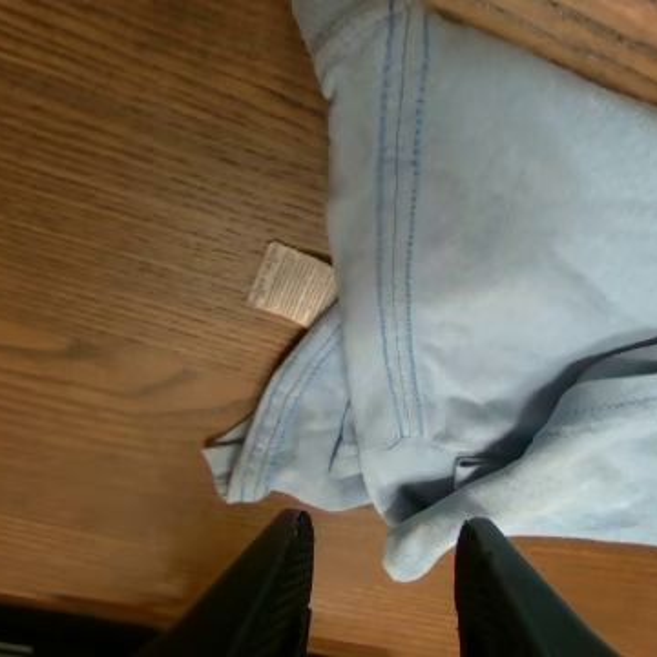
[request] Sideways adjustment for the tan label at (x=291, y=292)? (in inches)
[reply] Left 1.3 inches
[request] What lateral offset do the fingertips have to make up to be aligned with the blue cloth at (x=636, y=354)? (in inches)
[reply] Right 3.1 inches
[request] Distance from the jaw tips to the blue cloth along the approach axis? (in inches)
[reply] 3.8 inches
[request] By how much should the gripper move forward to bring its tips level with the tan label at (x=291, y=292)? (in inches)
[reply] 4.4 inches
